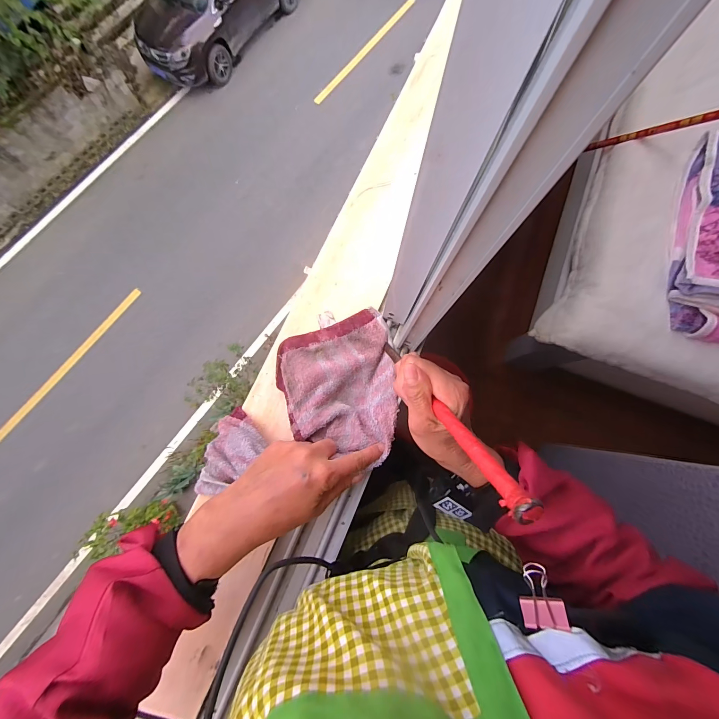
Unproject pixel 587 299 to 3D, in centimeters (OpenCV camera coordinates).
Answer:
(64.3, -17.0, 89.6)

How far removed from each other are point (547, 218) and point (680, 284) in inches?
29.98

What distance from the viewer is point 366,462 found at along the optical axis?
0.328m

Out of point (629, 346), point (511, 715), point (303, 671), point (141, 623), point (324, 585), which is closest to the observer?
point (511, 715)

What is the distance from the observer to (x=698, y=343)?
2.715ft

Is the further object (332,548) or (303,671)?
(332,548)

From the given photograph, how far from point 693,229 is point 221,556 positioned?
125.4 centimetres

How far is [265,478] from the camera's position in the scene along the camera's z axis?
28.4cm

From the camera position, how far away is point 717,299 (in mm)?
791

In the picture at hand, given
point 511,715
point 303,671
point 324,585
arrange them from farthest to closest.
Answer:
1. point 324,585
2. point 303,671
3. point 511,715

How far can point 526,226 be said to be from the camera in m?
1.550

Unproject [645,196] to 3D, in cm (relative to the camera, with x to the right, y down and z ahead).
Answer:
(79.4, -45.4, 88.4)

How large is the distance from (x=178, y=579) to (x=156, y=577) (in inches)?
0.62

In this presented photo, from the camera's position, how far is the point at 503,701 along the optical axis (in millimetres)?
161

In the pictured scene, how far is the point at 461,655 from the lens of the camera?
0.184 metres

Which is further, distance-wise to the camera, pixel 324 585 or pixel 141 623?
pixel 324 585

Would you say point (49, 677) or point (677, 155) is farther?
point (677, 155)

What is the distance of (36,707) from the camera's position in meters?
0.194

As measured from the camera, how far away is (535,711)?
0.158 m

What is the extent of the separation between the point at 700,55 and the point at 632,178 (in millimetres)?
454

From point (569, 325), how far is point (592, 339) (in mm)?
69

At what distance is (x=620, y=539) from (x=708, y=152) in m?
1.146

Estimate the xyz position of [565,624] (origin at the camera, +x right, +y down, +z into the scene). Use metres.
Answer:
(0.128, 0.164, 0.197)
